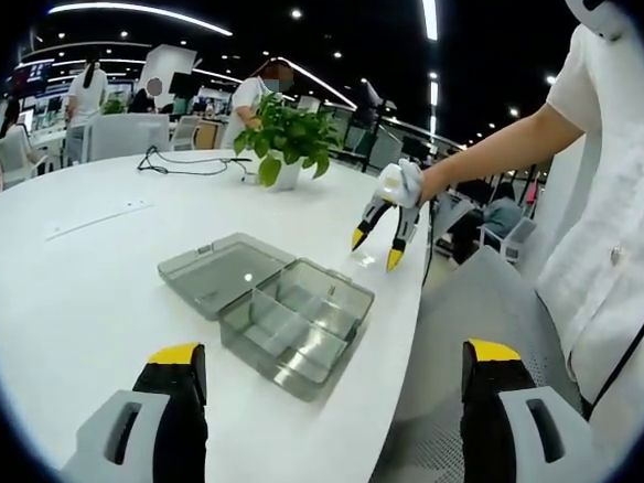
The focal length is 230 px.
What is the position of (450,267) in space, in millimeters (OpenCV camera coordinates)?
(1576, 317, 2537)

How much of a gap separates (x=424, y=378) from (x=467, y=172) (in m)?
0.358

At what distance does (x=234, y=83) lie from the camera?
421.5 centimetres

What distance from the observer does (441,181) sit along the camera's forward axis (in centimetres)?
38.9

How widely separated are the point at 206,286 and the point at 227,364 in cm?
9.5

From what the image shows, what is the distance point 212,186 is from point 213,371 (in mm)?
562

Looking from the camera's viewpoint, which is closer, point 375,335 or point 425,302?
point 375,335

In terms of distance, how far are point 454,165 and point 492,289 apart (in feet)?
0.791

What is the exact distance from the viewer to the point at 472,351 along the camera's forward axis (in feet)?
0.271

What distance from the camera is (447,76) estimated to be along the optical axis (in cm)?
287.6

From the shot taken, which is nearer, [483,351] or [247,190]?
[483,351]

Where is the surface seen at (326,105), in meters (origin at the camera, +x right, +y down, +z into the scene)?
(0.093, -3.316, 4.972)

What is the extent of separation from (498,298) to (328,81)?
225.12 inches

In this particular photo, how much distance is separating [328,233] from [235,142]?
1.306ft

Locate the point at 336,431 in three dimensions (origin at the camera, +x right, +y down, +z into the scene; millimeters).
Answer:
(11, 170, 156)

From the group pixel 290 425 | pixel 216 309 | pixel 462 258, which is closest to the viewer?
pixel 290 425

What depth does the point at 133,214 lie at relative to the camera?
36.1 centimetres

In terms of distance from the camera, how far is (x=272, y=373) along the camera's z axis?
0.611 feet

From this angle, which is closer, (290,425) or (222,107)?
(290,425)

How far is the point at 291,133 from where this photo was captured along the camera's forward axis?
2.072 ft

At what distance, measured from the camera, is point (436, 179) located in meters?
0.389

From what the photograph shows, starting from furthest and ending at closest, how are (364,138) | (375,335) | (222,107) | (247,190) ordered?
(222,107) → (364,138) → (247,190) → (375,335)

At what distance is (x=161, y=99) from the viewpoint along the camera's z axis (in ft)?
10.038
